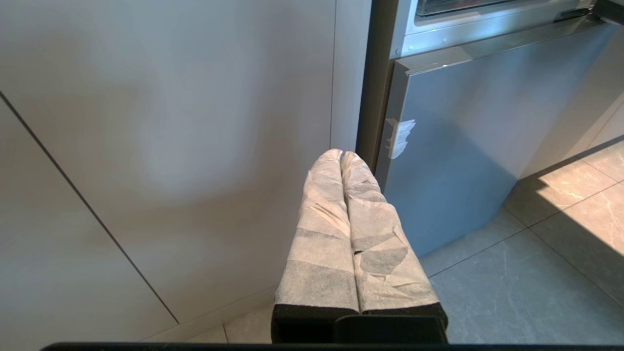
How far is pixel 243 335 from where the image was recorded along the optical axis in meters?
0.970

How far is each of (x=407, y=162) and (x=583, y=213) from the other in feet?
3.686

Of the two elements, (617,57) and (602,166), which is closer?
(617,57)

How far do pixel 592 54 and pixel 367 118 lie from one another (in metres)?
0.585

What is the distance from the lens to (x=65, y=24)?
1.154 ft

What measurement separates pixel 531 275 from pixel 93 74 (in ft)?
4.494

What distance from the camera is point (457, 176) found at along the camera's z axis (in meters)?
0.840

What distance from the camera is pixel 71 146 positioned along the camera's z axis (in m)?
0.437

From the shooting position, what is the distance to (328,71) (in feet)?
1.812

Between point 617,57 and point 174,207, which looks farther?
point 617,57

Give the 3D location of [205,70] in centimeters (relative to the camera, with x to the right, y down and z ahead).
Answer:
(-14.9, -15.5, 45.4)

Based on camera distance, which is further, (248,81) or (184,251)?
(184,251)

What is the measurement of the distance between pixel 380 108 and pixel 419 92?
0.316 ft

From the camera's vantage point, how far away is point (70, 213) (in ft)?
1.647

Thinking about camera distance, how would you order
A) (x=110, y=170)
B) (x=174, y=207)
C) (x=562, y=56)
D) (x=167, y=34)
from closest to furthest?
(x=167, y=34) < (x=110, y=170) < (x=174, y=207) < (x=562, y=56)

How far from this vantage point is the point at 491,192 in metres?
1.031

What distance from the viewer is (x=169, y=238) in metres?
0.636

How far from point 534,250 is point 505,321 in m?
0.342

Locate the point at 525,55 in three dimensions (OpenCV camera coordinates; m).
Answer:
(0.440, -0.250, 0.642)

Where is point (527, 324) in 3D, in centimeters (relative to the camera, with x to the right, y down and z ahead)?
(69.6, 46.9, 100.3)

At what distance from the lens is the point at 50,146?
1.397ft

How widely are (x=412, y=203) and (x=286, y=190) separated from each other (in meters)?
0.346

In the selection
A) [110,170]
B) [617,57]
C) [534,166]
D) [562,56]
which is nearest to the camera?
[110,170]
